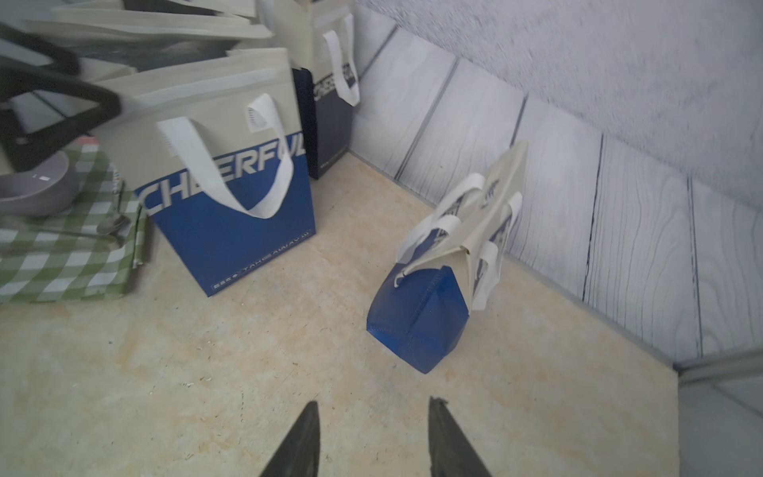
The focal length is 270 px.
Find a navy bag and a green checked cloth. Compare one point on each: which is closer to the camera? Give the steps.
Navy bag: at (443, 277), depth ≈ 26.6 cm
Green checked cloth: at (80, 272), depth ≈ 37.2 cm
Comparison: 26.6 < 37.2
Closer to the camera: navy bag
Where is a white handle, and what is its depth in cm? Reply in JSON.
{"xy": [184, 141], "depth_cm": 25.3}
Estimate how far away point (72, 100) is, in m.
0.20
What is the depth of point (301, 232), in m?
0.45
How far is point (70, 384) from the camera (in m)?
0.32
